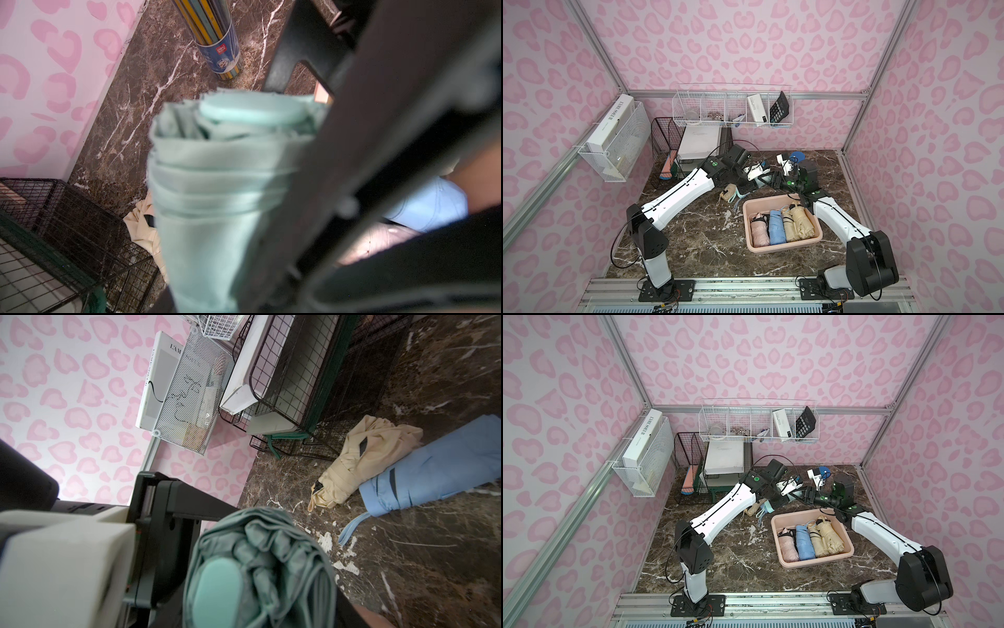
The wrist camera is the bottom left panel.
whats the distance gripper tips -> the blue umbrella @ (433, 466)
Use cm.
25.1 cm
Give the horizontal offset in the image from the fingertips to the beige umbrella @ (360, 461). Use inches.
Right: 6.3 in
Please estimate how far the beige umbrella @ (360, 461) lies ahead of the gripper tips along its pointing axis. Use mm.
181 mm
